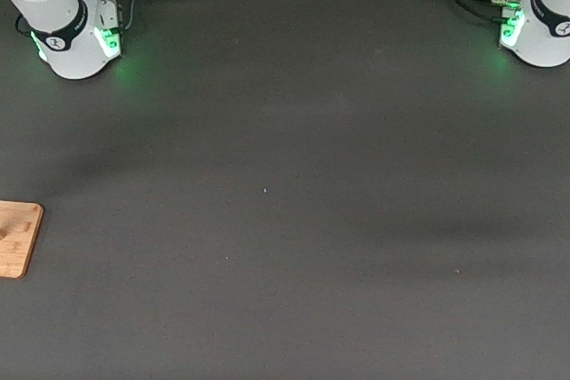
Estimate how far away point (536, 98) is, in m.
1.200
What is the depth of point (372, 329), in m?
1.048
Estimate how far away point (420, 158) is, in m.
1.162
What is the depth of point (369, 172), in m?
1.159
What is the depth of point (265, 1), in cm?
131.2
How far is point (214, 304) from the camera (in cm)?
107.5
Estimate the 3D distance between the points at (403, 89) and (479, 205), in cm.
30.6
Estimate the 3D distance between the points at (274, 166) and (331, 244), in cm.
20.7
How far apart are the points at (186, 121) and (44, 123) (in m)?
0.313
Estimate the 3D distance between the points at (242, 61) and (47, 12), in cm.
39.8
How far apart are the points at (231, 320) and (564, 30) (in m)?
0.869
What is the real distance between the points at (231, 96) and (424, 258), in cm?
54.0
